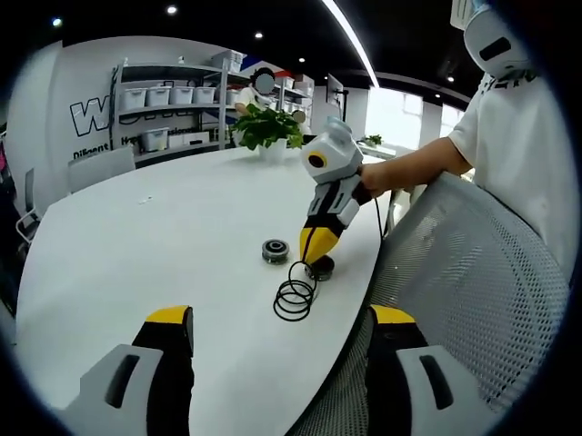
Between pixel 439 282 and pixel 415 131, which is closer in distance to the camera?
pixel 439 282

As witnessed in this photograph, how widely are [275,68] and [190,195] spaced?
4.438m

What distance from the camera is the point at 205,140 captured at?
7.912 ft

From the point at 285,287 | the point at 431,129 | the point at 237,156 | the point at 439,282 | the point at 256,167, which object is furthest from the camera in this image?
the point at 431,129

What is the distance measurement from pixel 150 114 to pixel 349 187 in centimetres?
277.6

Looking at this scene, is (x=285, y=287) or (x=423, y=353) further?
(x=285, y=287)

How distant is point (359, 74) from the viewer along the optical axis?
387.0cm

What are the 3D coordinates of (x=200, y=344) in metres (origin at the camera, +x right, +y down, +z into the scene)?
(-0.091, 0.128, 0.155)

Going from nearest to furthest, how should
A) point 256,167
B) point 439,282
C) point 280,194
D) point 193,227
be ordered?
point 439,282 → point 193,227 → point 280,194 → point 256,167

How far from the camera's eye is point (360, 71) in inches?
144.56

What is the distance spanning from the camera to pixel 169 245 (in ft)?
0.973

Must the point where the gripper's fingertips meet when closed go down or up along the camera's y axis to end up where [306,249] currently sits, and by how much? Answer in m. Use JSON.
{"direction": "up", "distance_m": 0.024}

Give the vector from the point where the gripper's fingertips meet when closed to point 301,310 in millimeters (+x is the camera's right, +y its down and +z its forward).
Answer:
(12, 46, 95)

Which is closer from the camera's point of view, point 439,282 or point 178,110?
point 439,282

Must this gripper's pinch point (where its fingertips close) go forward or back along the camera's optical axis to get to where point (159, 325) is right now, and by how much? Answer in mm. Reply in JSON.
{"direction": "back", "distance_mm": 44}

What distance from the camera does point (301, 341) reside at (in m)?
0.173

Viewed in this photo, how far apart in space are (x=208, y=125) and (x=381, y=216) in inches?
118.34

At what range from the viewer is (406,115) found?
401.9 cm

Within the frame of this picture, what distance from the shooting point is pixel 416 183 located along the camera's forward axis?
0.297m

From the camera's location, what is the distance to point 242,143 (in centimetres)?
90.7

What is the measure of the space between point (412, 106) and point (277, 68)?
3750 mm

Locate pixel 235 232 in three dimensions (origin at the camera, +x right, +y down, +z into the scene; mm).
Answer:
(-99, 22, 352)

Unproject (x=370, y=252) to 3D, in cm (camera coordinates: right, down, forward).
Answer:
(14.9, 5.7, 32.3)

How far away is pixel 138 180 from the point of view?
65.2 centimetres

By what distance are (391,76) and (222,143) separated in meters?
4.580

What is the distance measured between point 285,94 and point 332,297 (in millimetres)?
4604

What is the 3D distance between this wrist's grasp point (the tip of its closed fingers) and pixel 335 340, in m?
0.103
